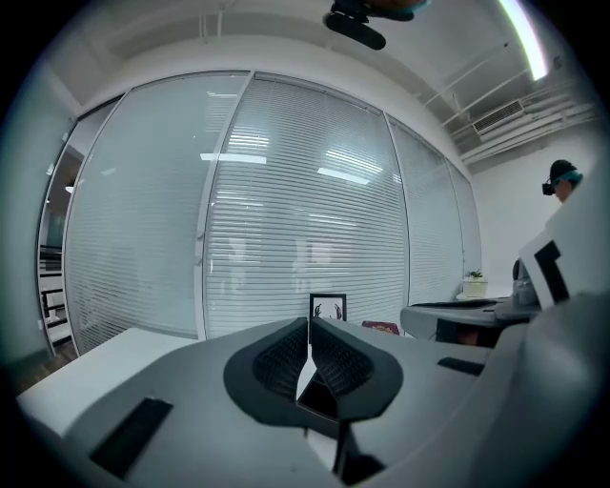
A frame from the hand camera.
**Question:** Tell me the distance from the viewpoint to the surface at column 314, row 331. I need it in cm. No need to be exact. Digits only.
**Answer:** 10

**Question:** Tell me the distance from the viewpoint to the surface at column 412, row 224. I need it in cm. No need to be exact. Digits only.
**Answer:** 85

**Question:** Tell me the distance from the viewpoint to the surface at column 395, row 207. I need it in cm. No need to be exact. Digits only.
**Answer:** 81

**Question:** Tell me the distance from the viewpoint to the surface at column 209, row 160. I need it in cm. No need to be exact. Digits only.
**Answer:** 52

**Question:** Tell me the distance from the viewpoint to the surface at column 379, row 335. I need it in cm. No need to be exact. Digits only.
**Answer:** 7

